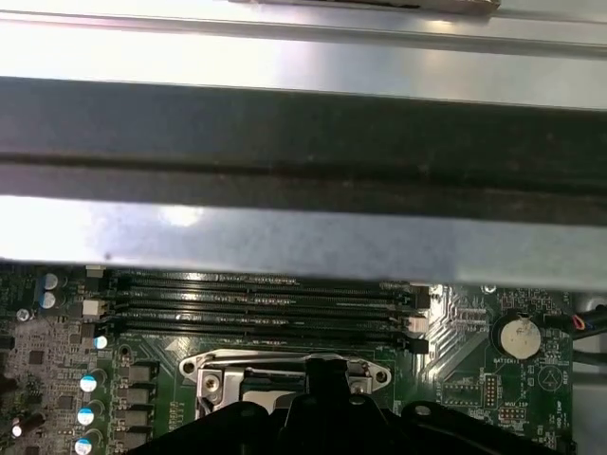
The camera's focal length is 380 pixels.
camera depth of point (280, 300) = 18.3 cm
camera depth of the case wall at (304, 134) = 3.7 cm
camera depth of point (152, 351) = 18.2 cm
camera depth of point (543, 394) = 18.4 cm
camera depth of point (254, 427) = 10.2 cm
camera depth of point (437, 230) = 3.9 cm
